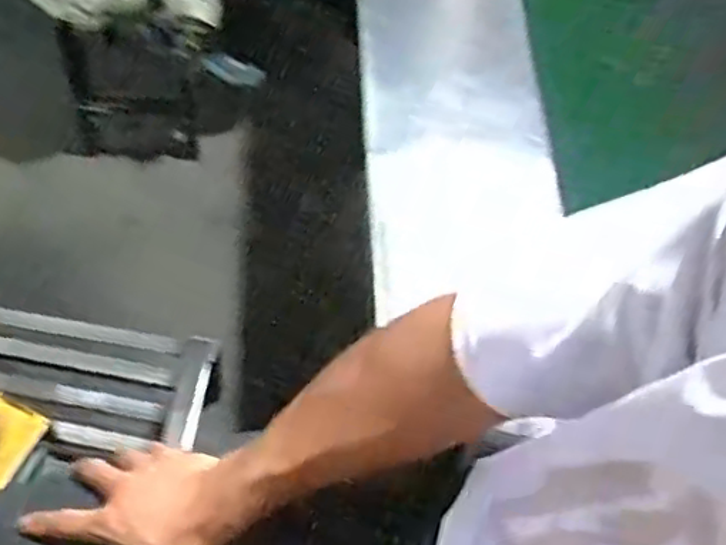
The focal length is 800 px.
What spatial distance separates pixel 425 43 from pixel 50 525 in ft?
2.510

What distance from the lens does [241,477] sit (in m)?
0.575

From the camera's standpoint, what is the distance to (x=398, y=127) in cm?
111.2

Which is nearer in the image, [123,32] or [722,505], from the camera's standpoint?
[722,505]

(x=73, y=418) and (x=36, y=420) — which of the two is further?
(x=73, y=418)

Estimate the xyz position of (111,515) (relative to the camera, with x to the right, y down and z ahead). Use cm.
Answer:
(-19.3, 18.6, 61.0)

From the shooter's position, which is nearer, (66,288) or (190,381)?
(190,381)

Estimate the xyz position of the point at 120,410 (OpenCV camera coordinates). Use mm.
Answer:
(-384, 218, 1247)

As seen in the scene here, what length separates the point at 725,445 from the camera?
11.82 inches

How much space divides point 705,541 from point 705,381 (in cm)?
5.6

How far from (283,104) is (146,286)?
1.984ft

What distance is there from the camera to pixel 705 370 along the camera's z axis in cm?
31.6

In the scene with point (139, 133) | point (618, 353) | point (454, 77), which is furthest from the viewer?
point (139, 133)

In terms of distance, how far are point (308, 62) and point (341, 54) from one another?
7.0cm

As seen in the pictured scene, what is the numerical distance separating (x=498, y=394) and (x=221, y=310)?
1.652 metres

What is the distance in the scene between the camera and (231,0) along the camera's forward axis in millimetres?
1467

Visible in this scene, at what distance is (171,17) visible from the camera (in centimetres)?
130.6

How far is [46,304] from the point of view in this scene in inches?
72.77

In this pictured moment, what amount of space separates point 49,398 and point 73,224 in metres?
0.692

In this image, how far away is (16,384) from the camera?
120.1 centimetres

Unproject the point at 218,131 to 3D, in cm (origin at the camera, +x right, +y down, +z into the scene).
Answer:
(-31.8, -31.0, 172.0)

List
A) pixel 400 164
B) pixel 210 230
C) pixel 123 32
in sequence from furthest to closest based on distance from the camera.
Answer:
1. pixel 210 230
2. pixel 123 32
3. pixel 400 164

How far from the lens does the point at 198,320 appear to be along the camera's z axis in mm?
2060
